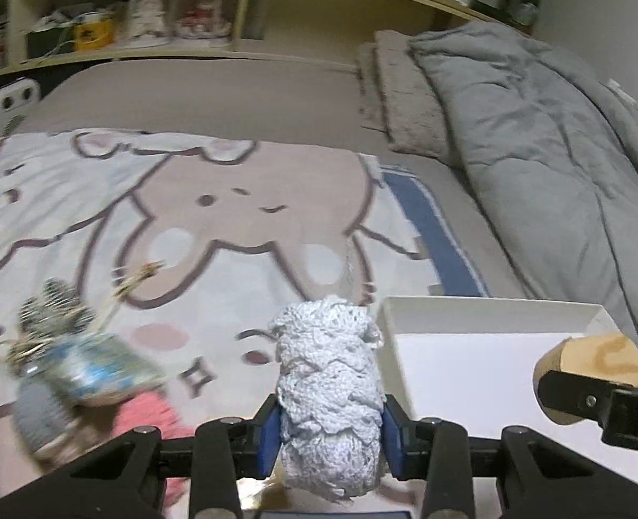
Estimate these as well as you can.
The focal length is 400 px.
Q: What's the camera depth reading for the pillow near <402, 100>?
A: 77.1 centimeters
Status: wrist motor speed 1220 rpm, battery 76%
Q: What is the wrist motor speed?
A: 1220 rpm
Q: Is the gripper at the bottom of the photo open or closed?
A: Partly open, around a white bundle
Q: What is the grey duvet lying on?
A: The grey duvet is lying on the bed.
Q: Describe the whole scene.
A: A black gripper holds a crinkled white bundle above a bed spread with a blanket showing cartoon animals. A white open box or tray sits on the right with a wooden piece held in another black gripper nearby, and a few small toys lie on the left. A grey duvet, a fluffy cushion and a shelf are in the background.
